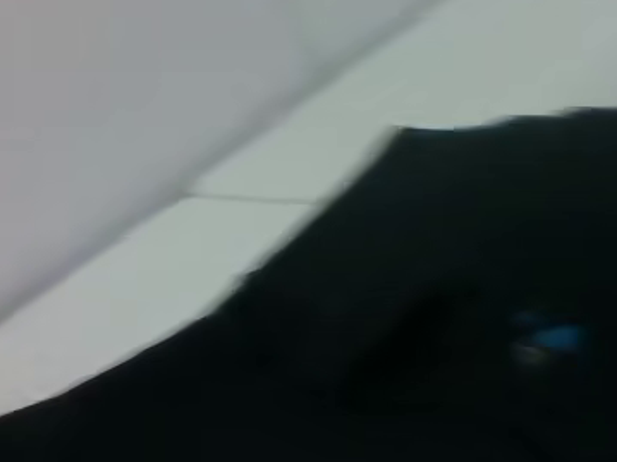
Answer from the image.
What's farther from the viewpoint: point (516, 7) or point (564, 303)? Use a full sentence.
Of point (516, 7) and point (564, 303), the more remote from the camera is point (516, 7).
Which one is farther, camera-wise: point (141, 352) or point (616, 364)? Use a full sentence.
In terms of distance to the camera, between point (141, 352) and point (616, 364) the larger belongs to point (141, 352).
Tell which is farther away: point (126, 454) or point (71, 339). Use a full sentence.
For point (126, 454) versus point (71, 339), the deeper object is point (71, 339).
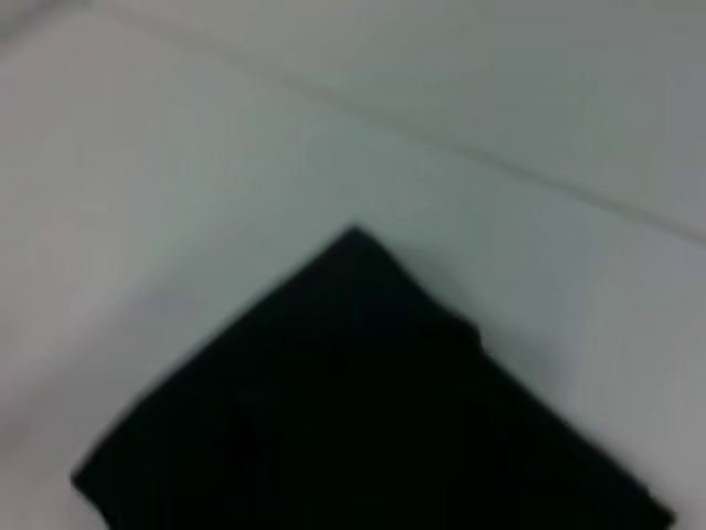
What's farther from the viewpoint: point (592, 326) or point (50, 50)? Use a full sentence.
Of point (592, 326) and point (50, 50), the more remote from the camera is point (50, 50).
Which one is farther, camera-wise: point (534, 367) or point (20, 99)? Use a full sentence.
In terms of distance to the camera, between point (534, 367) and point (20, 99) the larger belongs to point (20, 99).
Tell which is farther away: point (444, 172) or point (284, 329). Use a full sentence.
For point (444, 172) versus point (284, 329), the deeper object is point (444, 172).
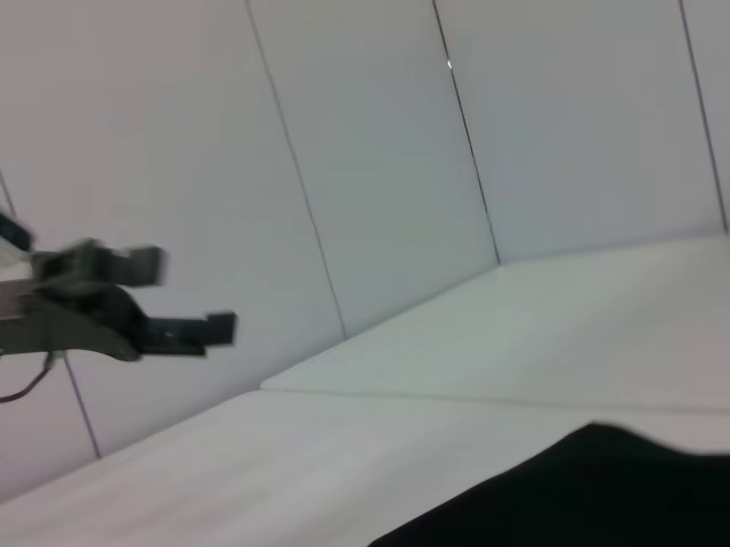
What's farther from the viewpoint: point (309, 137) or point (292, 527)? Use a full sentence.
Of point (309, 137) and point (292, 527), the more remote from the camera is point (309, 137).
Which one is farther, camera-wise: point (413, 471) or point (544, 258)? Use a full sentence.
In terms of distance to the camera, between point (413, 471) and point (544, 258) the larger belongs to point (544, 258).
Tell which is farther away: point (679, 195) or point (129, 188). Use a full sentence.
For point (679, 195) versus point (129, 188), the deeper object is point (679, 195).
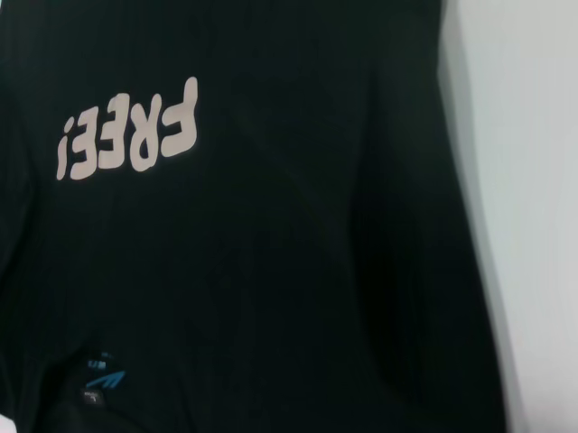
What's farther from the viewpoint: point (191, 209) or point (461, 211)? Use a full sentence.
Of point (191, 209) and point (461, 211), the more remote from the camera is point (191, 209).
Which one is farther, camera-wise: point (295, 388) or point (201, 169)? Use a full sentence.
In terms of distance to the camera, between point (295, 388) and point (201, 169) the larger belongs to point (201, 169).
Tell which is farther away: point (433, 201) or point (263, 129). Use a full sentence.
For point (433, 201) versus point (263, 129), the deeper object is point (263, 129).
